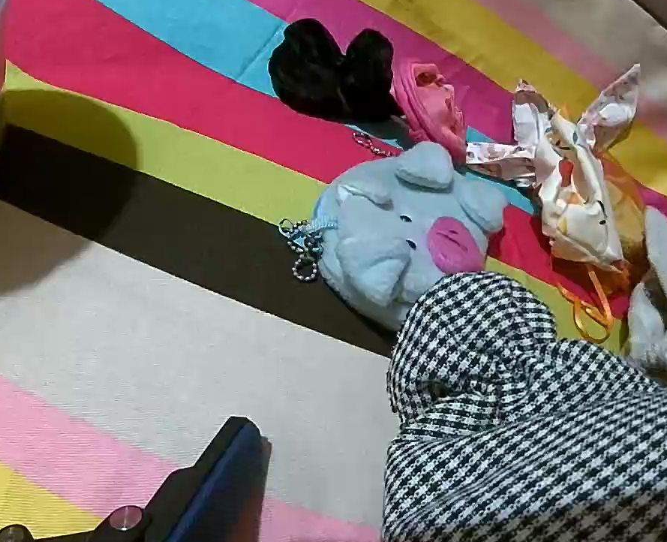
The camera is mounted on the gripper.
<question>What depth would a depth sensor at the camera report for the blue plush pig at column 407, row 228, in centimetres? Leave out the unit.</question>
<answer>17.3</answer>
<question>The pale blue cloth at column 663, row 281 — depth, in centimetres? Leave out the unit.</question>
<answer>19.6</answer>
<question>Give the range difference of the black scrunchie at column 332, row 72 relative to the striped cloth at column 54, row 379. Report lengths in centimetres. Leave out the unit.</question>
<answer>14.3</answer>
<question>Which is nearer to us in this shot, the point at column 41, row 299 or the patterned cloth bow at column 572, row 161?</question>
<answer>point at column 41, row 299</answer>
